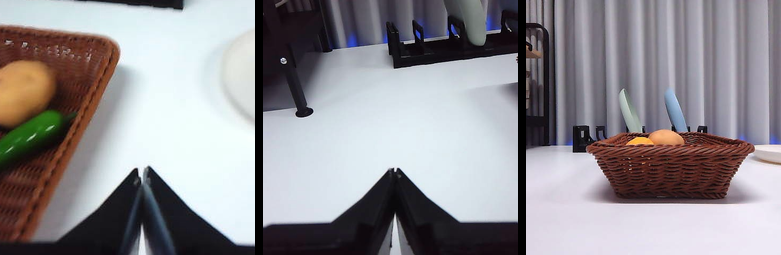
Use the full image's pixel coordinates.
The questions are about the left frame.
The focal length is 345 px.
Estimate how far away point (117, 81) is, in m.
0.461
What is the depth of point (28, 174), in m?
0.346
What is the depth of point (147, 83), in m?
0.456
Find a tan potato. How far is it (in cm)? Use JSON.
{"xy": [15, 91], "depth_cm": 34.6}
